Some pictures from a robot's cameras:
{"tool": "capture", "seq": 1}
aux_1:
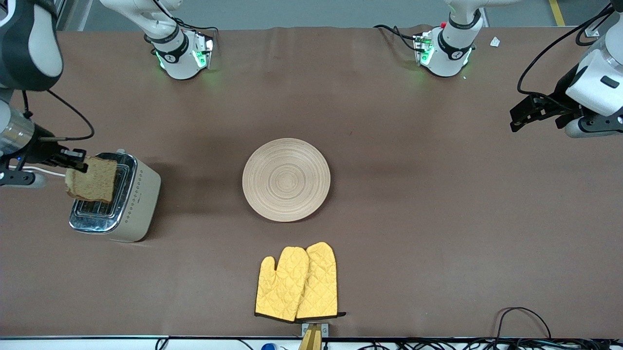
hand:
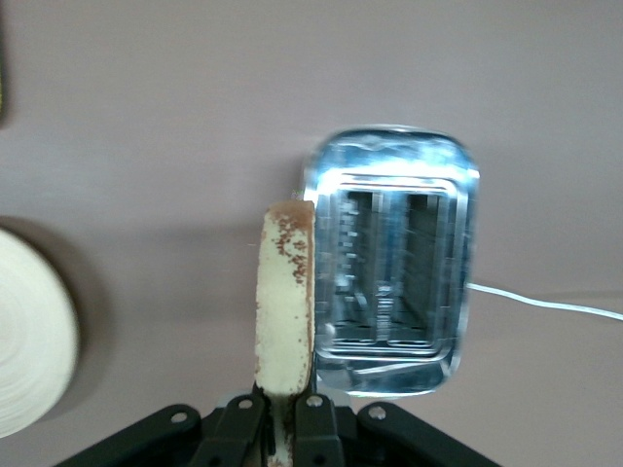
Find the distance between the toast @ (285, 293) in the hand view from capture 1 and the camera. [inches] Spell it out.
Five inches
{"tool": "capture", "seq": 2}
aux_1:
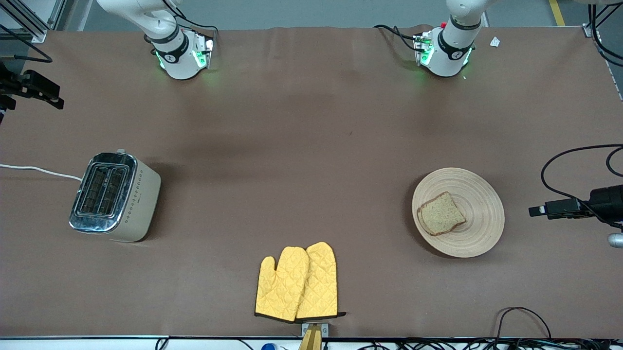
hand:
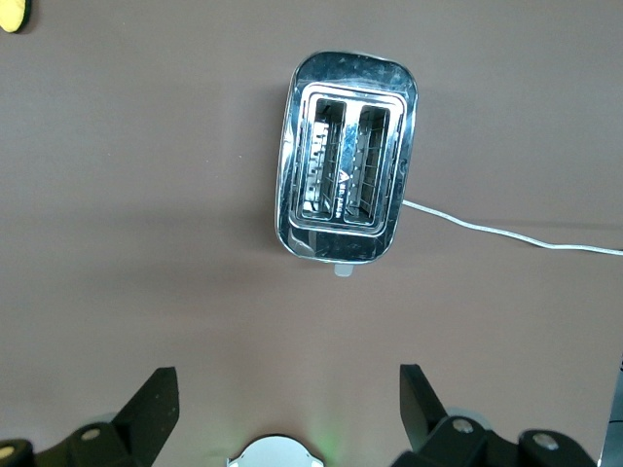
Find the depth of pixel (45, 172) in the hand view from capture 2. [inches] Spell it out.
Twenty-four inches
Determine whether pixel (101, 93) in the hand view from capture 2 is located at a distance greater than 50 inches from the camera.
No
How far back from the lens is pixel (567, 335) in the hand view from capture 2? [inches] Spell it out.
Twenty-eight inches
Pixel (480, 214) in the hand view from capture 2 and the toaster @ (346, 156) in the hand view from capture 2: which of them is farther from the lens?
Pixel (480, 214) in the hand view from capture 2
